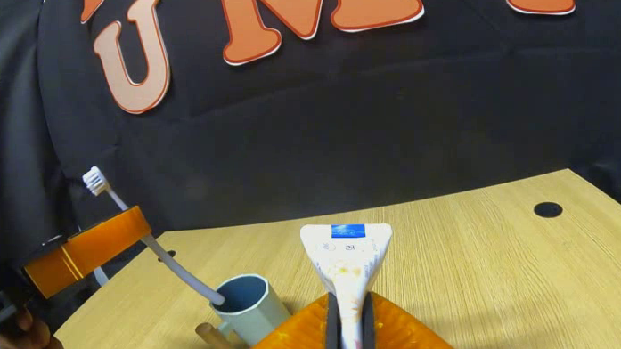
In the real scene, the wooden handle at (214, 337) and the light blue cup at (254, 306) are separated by 59 millimeters, point to point.
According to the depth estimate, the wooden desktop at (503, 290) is 250 millimeters from the camera.
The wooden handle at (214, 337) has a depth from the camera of 225 millimeters.
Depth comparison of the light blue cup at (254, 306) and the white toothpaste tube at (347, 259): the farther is the light blue cup.
